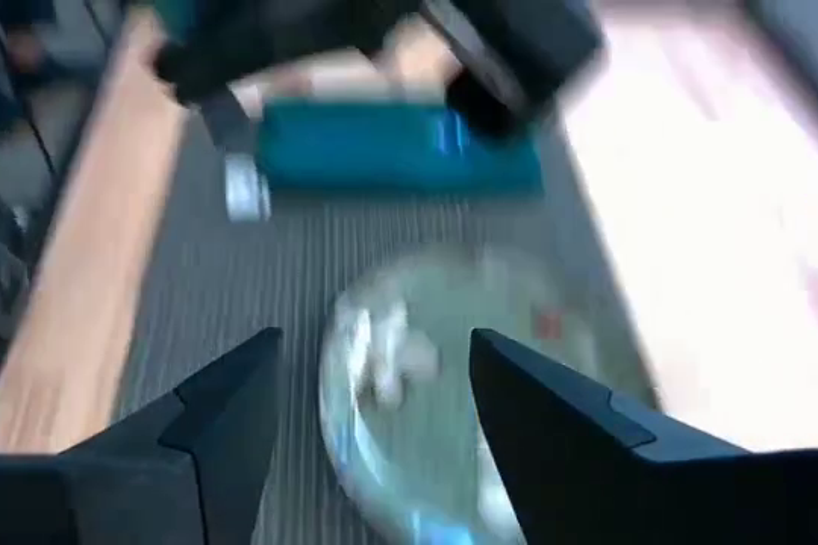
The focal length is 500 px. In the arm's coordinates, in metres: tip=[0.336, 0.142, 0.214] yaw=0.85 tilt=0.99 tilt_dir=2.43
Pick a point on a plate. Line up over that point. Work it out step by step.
Plate: at (446, 409)
Where the gripper would land: (368, 523)
Error right in the picture ≈ 0.052 m
Error up in the picture ≈ 0.071 m
Picture right, in the arm's axes = (cos(yaw), sin(yaw)) = (cos(0.85), sin(0.85)) = (0.660, 0.751)
Picture up, in the arm's axes = (-sin(yaw), cos(yaw)) = (-0.751, 0.660)
Move = error right × picture right + error up × picture up = 0.052 × (0.660, 0.751) + 0.071 × (-0.751, 0.660) = (-0.019, 0.086) m
Target = tip + move = (0.336, 0.142) + (-0.019, 0.086) = (0.317, 0.228) m
Distance to move = √((-0.019)² + 0.086²) = 0.088 m
Lined up before moving (within 0.02 m)? 0.088 ≥ 0.02, so no
